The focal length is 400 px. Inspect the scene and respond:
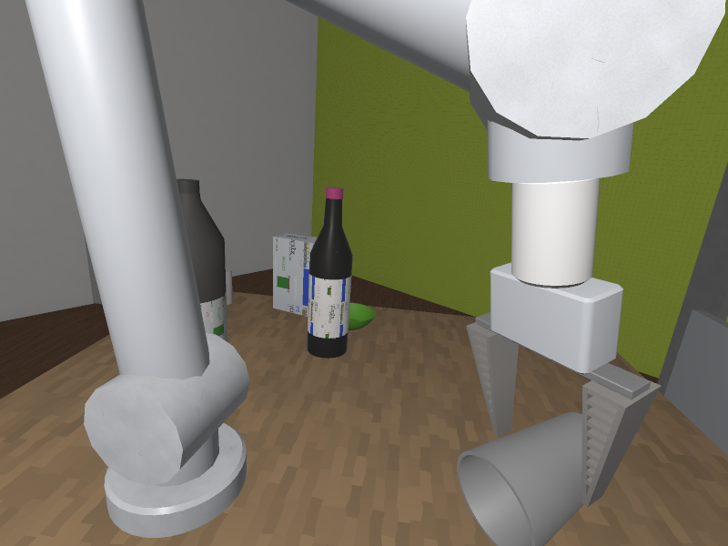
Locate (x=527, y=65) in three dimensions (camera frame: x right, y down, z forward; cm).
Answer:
(7.7, -9.8, 18.8)

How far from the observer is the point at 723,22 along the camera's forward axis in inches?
77.69

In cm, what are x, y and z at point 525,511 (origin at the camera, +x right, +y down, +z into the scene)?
(11.0, 16.3, 27.3)

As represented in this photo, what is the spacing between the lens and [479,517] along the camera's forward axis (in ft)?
1.09

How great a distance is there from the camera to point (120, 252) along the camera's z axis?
12.99 inches

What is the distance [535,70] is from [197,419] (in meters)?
0.37

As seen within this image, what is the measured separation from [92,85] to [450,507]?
0.51m

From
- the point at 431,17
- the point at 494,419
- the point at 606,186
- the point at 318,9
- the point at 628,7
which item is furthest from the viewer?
the point at 606,186

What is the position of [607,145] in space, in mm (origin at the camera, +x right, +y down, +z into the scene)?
(128, -67, 210)

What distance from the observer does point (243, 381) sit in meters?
0.44

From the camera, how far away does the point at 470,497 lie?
341mm

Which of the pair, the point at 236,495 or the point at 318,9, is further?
the point at 236,495

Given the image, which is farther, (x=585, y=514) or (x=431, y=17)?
(x=585, y=514)

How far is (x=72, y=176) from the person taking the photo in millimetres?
325

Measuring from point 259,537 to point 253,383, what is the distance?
0.888ft

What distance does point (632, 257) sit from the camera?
2394 millimetres

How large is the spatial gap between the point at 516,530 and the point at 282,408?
35.1 centimetres

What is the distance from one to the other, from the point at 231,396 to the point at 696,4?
444mm

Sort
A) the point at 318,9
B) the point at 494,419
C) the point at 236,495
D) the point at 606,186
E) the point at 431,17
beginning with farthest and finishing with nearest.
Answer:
the point at 606,186 > the point at 236,495 > the point at 494,419 > the point at 318,9 > the point at 431,17

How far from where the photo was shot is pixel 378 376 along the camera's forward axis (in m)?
0.68

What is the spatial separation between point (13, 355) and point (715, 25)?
2.91m

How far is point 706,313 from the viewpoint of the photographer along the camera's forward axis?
1.79 meters

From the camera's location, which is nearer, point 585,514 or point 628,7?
point 628,7
